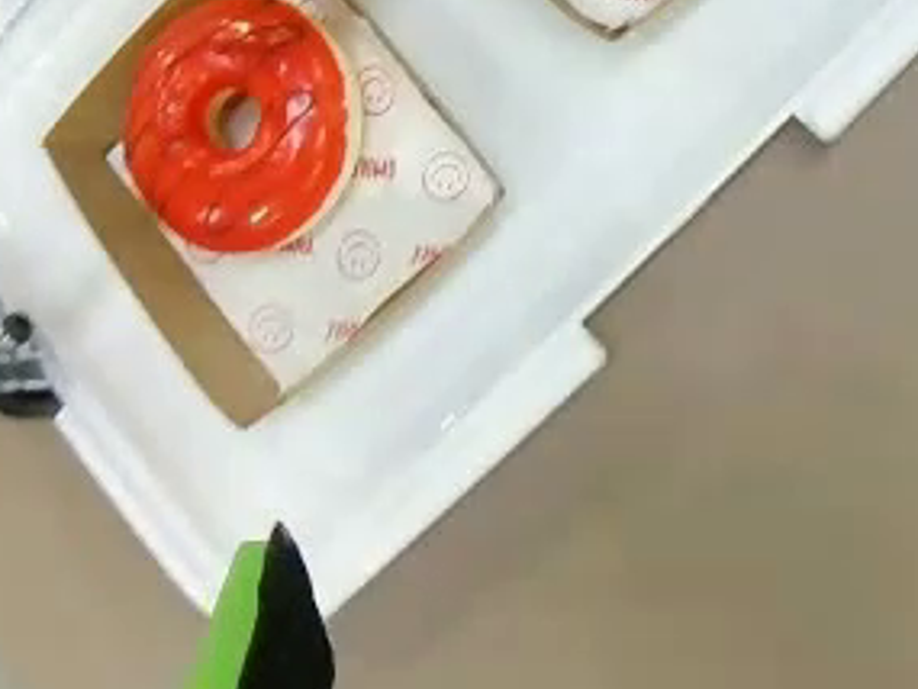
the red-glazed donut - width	8.5cm
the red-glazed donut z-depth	38.3cm
